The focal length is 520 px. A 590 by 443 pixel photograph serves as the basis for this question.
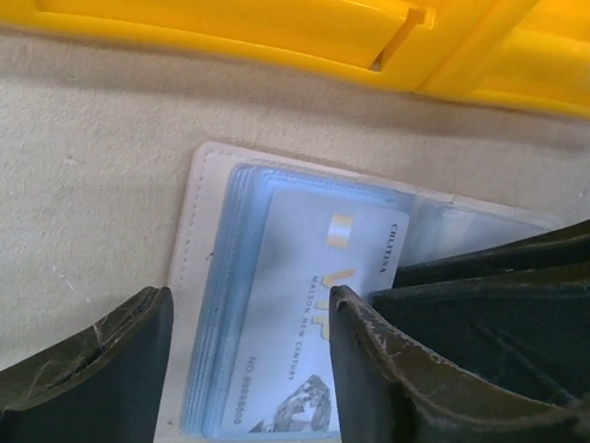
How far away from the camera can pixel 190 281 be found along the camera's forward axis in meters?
0.17

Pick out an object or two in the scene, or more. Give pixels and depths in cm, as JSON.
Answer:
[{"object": "tray", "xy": [239, 8], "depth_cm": 12.1}]

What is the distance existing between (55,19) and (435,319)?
137mm

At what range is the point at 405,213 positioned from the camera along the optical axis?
0.607ft

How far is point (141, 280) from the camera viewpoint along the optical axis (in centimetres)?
16.7

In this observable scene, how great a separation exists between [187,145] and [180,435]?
10.3cm

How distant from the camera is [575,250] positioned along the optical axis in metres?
0.16

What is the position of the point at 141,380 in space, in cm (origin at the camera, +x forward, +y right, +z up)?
(10.9, -3.3, -3.4)

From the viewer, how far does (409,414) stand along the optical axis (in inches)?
2.53

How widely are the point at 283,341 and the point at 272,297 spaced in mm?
16

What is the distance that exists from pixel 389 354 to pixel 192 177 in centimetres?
9.6

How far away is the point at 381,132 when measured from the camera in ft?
0.62

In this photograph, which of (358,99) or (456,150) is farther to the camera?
(456,150)

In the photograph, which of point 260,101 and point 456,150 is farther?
point 456,150

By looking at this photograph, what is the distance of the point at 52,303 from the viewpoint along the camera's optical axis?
15.8 cm

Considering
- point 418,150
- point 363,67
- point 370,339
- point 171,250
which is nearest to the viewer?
point 370,339

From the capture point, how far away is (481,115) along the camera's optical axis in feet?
0.67

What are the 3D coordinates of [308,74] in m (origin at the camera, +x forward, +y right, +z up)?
(0.173, 0.004, 0.049)
